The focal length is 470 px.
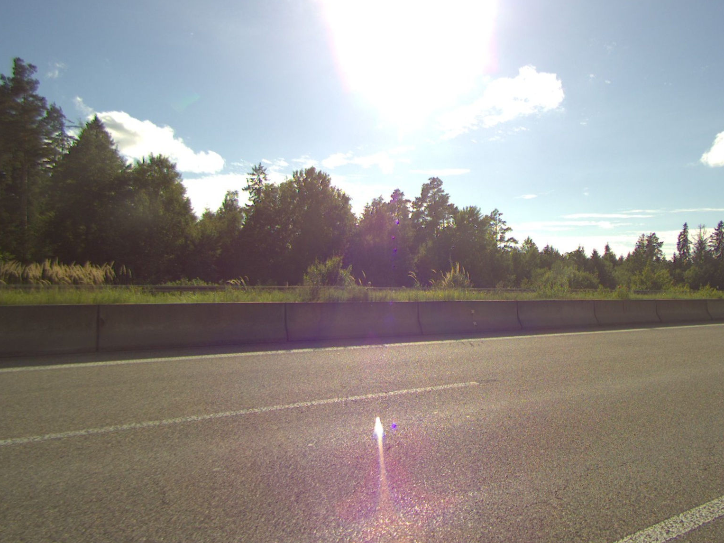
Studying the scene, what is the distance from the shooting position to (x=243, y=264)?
56466 millimetres

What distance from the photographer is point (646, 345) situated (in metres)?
9.86

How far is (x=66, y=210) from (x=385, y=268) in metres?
34.2

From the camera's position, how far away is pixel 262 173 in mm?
80183

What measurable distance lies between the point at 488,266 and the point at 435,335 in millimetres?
67134

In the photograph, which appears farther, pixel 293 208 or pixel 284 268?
pixel 293 208

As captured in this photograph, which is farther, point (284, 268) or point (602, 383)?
point (284, 268)

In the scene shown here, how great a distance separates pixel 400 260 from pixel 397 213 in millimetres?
9864

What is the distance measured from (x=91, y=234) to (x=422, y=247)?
38.4m

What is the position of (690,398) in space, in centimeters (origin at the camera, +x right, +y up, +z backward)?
(423, -156, -573)

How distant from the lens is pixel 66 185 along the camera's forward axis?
2033 inches

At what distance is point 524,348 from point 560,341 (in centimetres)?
155

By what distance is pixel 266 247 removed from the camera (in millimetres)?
58790

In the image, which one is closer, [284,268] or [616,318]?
[616,318]

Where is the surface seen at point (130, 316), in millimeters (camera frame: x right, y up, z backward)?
(-4356, -819, -9122)

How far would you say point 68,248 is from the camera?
52.1 meters

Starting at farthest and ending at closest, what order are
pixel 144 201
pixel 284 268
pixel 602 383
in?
pixel 284 268 > pixel 144 201 > pixel 602 383

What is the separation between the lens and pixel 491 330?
12.2 m

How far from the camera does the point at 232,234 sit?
5704cm

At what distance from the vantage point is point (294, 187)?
63656 millimetres

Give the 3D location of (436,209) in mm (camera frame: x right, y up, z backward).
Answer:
(12530, 9896, -76825)

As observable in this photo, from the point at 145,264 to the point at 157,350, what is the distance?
54597 millimetres

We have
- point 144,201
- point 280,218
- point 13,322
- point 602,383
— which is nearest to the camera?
point 602,383
